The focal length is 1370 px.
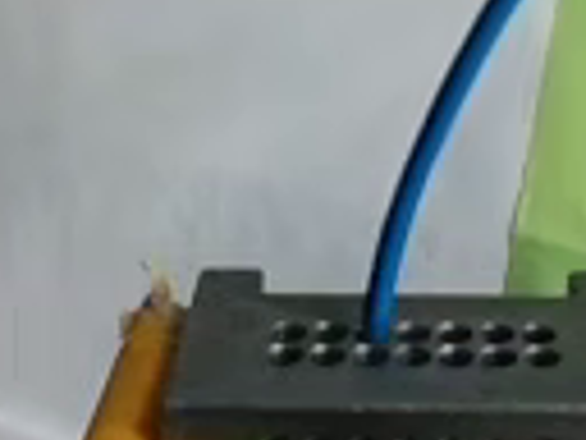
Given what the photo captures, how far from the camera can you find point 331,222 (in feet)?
1.410

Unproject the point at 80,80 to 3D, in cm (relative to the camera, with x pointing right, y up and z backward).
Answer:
(-6.8, 4.5, -44.7)

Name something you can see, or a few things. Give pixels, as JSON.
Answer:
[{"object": "connector", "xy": [409, 350]}]

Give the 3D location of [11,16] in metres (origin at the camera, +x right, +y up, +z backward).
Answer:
(-0.089, 0.065, -0.444)

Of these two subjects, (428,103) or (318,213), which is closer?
(428,103)

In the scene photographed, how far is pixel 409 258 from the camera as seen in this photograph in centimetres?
42.0

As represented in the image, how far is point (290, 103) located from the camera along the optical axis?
41.5cm

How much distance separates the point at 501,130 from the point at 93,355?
19.7 centimetres

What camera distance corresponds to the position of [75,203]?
47.6 centimetres

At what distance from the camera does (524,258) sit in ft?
1.311

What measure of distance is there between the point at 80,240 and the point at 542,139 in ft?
0.591

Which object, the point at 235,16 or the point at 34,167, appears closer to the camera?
the point at 235,16

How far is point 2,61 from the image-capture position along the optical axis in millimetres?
457

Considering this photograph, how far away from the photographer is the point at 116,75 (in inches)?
17.29

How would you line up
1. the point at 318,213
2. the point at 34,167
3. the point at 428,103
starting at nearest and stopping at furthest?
1. the point at 428,103
2. the point at 318,213
3. the point at 34,167

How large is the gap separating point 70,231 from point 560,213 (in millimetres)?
181

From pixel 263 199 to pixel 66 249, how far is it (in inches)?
3.52

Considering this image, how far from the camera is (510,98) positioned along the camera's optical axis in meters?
0.379
